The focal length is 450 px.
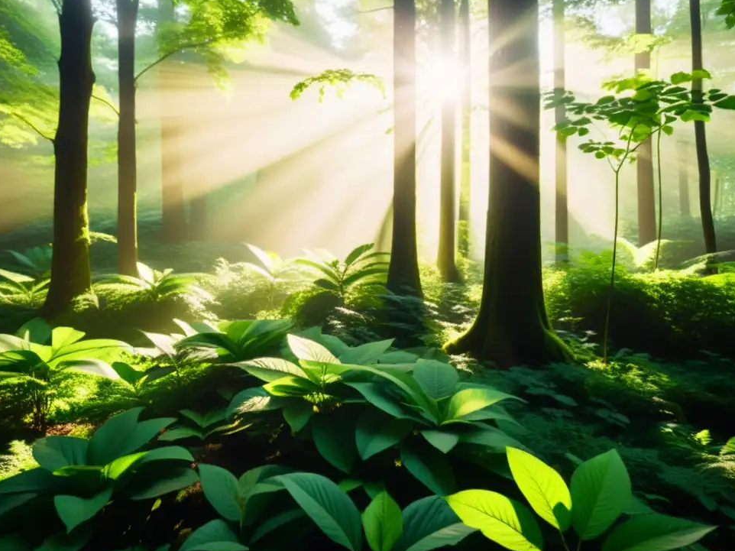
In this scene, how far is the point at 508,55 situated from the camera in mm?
4252

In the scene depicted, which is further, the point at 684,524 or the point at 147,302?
the point at 147,302

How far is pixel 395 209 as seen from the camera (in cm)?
702

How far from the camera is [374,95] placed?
2225cm

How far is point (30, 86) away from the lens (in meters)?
8.55

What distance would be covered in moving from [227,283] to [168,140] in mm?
10951

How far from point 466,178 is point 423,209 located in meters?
11.9

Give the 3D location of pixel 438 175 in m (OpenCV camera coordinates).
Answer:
(3.60, -5.12, 22.91)

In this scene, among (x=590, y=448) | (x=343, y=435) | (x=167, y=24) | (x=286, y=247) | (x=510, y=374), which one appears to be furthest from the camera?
(x=286, y=247)

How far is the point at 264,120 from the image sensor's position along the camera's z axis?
21655 millimetres

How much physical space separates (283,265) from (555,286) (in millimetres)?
3914

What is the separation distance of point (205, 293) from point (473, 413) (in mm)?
4719

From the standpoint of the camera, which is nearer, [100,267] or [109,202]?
[100,267]

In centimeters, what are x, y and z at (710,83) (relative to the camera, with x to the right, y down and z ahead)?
(1690, -947, 2235)

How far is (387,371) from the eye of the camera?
2.13 m

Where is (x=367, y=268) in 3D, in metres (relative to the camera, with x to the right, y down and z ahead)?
(0.00, -0.10, 6.60)

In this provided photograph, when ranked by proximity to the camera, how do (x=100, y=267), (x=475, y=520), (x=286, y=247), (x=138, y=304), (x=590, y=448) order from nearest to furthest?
(x=475, y=520) < (x=590, y=448) < (x=138, y=304) < (x=100, y=267) < (x=286, y=247)

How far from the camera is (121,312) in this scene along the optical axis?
5468 millimetres

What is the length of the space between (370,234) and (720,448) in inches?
862

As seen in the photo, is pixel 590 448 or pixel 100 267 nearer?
pixel 590 448

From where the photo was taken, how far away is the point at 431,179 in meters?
22.3

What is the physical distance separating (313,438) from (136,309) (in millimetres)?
4618

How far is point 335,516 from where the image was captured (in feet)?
4.60
